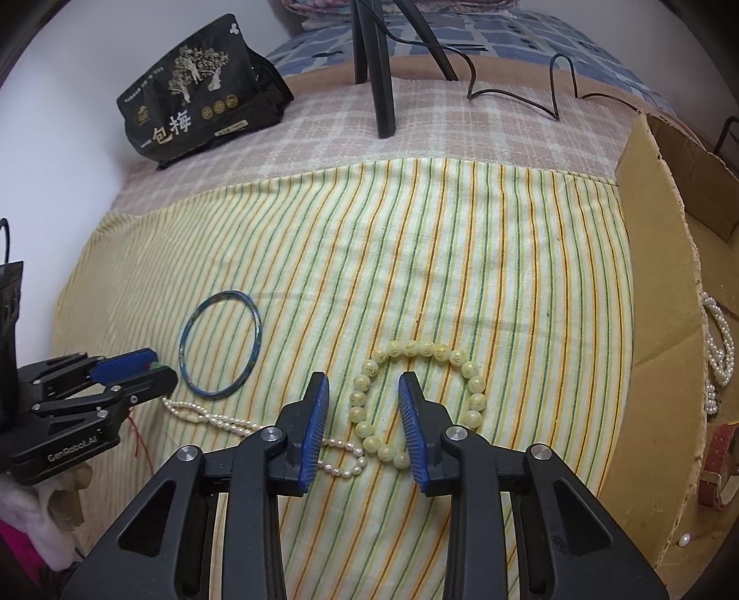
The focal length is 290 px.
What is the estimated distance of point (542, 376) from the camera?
10.8cm

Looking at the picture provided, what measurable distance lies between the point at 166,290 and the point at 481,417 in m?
0.235

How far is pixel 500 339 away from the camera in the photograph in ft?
0.393

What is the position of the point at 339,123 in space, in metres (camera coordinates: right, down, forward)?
(-0.022, -0.170, 0.225)

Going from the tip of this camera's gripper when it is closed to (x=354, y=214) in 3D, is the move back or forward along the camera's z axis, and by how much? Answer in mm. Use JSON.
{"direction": "forward", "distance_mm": 38}

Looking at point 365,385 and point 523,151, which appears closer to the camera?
point 365,385

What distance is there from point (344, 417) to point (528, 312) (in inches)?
3.93

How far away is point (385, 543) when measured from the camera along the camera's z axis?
0.095m

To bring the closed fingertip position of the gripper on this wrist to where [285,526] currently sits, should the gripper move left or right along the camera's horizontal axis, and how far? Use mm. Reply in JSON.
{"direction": "left", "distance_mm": 40}

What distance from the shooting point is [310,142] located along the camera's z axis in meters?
0.219

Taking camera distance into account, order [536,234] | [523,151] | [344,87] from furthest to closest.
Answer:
[344,87], [523,151], [536,234]

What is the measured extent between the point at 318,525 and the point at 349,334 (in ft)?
0.322

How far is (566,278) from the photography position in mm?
120

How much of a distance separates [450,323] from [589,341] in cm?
7.4

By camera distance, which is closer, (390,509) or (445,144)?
(390,509)

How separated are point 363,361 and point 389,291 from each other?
1.46 inches

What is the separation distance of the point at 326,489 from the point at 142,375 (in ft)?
0.423

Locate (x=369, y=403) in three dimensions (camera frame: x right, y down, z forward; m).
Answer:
(0.003, 0.043, 0.124)

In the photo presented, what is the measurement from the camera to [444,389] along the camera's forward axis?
0.390 feet

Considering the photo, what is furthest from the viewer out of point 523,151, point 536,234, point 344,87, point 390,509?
point 344,87

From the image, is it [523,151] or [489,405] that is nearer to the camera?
[489,405]

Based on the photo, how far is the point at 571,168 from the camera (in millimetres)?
147

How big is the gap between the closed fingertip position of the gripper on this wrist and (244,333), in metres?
0.078

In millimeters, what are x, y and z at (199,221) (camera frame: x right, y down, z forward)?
(-143, -75, 211)

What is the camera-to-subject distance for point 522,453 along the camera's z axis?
7.2 cm

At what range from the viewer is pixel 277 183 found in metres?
0.199

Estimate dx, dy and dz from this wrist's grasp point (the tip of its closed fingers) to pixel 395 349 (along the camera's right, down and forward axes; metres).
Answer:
(0.013, -0.017, 0.001)
